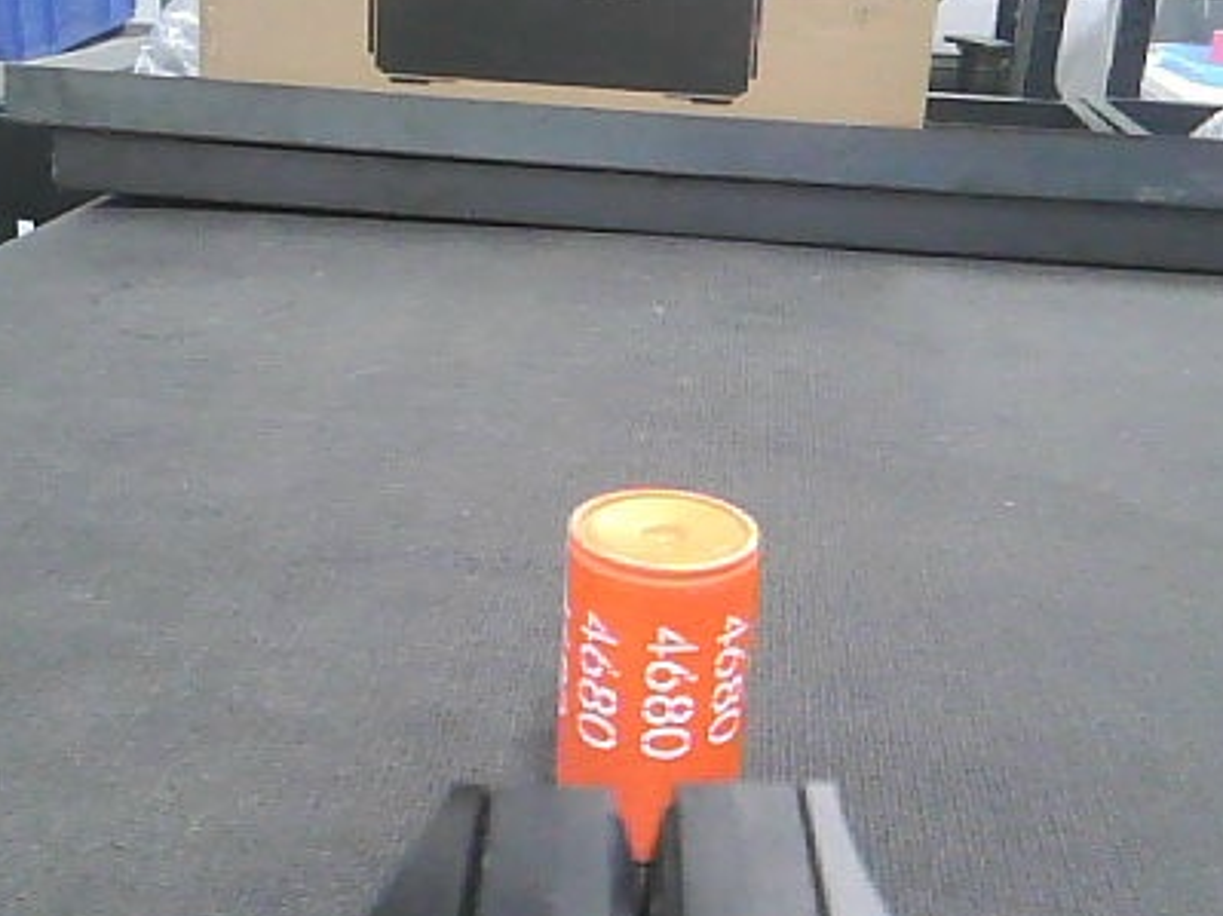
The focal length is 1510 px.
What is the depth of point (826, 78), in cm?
93.1
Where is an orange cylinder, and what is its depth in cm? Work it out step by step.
Pixel: (660, 605)
Edge pixels: (563, 669), (746, 680)
Span in pixels = √((746 - 563)² + (680 - 669)²) = 183 px
Real span ≈ 4.4 cm
Depth = focal length × real span / span in pixels = 1510 × 4.4 / 183 = 36.3 cm
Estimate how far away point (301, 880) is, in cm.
35.4
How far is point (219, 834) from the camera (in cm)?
36.8
